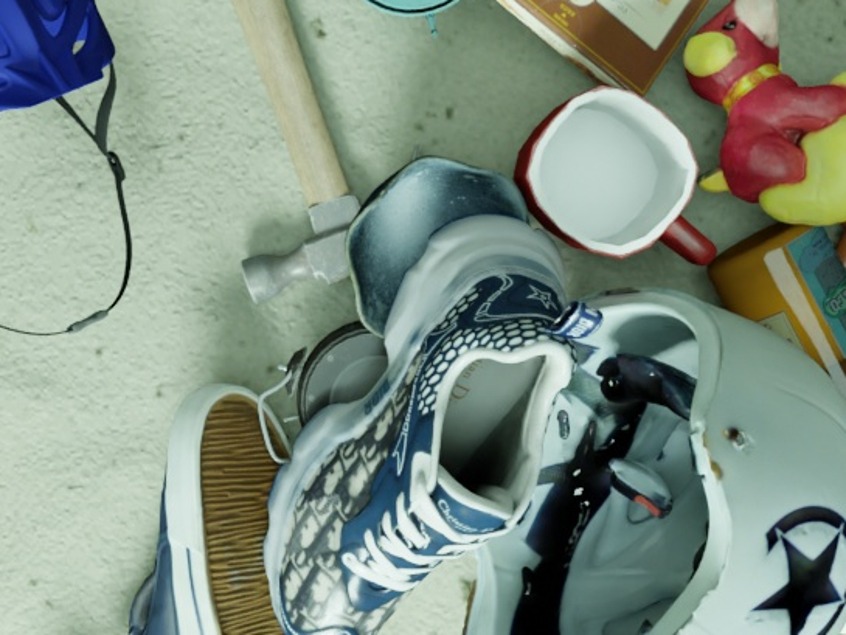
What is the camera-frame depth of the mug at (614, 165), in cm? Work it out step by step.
Edges: (513, 176), (697, 176)
True size across the line of sight: about 10.1 cm
Size in the image = 697 - 513 = 184 px
Focal length: about 1420 px
Depth = focal length * true size / size in the image = 1420 * 10.1 / 184 = 77.9 cm
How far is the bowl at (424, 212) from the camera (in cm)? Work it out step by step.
Edges: (356, 306), (516, 187)
True size across the line of sight: about 11.0 cm
Size in the image = sqrt((516 - 356)^2 + (306 - 187)^2) = 199 px
Depth = focal length * true size / size in the image = 1420 * 11.0 / 199 = 78.5 cm
